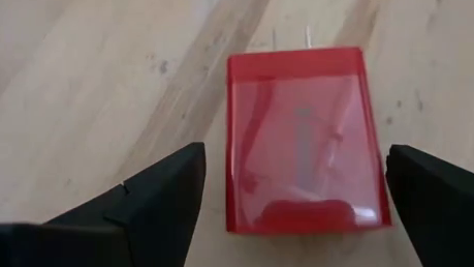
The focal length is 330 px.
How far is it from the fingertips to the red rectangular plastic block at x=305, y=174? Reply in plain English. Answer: Measured from the fingertips, the red rectangular plastic block at x=305, y=174 is 2.0 centimetres away.
